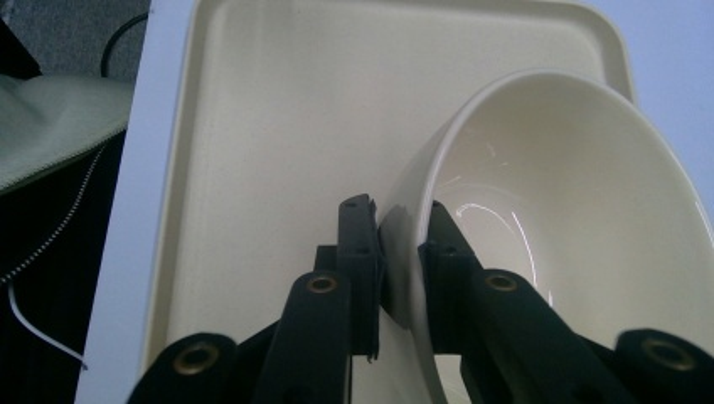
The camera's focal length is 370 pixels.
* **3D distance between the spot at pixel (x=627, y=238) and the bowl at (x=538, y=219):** 0.03 m.
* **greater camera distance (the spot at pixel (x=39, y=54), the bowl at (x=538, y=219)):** The spot at pixel (x=39, y=54).
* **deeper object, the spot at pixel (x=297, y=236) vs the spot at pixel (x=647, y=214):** The spot at pixel (x=297, y=236).
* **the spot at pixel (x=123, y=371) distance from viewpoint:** 0.17 m.
